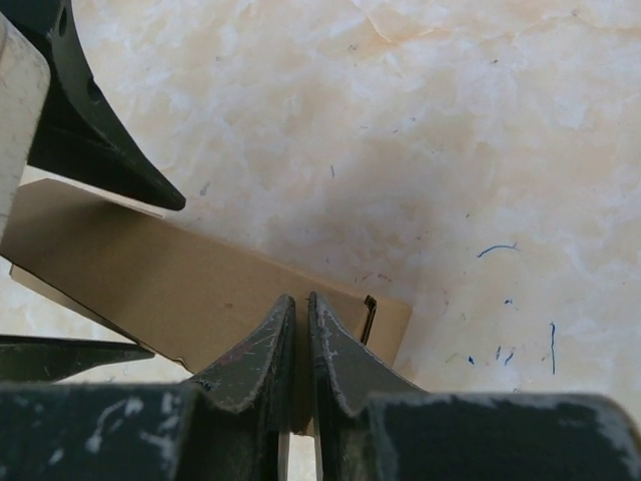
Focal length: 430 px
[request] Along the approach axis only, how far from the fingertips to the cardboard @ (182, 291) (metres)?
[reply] 0.010 metres
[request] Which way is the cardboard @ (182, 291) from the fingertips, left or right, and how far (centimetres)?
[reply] left: 4.5 centimetres
